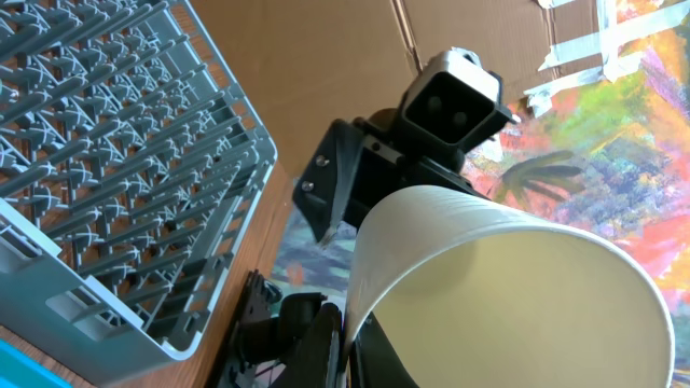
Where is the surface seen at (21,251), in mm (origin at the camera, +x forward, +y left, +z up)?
(273, 256, -45)

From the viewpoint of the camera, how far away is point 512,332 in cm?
11.5

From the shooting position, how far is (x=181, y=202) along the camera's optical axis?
539mm

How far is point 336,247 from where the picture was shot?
1.10m

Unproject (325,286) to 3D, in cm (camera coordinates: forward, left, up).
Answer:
(115.2, 7.0, -30.0)

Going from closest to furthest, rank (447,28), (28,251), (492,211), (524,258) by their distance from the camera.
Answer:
(492,211)
(524,258)
(28,251)
(447,28)

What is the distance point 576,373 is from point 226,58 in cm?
89.2

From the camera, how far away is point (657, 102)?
33.32 inches

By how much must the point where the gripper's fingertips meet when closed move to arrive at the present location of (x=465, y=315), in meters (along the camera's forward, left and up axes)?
(0.032, -0.044, -0.010)

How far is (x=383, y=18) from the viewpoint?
0.78m

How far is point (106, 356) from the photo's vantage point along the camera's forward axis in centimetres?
33.0

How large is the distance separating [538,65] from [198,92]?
75.9 centimetres

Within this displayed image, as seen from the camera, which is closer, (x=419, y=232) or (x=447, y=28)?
(x=419, y=232)

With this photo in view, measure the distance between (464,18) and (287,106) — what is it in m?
0.46

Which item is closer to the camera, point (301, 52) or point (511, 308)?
point (511, 308)

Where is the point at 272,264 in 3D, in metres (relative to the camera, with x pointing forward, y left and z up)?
(0.733, 0.155, -0.146)

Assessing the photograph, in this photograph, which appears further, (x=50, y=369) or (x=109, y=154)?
(x=109, y=154)

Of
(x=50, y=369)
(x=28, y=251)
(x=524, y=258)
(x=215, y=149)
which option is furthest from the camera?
(x=215, y=149)

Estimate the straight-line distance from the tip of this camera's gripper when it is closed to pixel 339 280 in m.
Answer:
1.07

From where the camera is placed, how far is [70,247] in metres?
0.36

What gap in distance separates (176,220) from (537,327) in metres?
0.51

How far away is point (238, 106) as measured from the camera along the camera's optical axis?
667 mm

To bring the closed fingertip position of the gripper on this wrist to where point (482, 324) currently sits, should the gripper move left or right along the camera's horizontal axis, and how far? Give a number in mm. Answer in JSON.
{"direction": "right", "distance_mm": 49}

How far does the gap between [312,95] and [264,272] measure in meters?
0.43

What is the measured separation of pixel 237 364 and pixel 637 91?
1.05 metres

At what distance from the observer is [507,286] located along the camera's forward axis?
0.12 m

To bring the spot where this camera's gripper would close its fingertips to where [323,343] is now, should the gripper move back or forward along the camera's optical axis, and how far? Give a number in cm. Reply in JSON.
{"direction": "back", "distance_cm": 2.6}
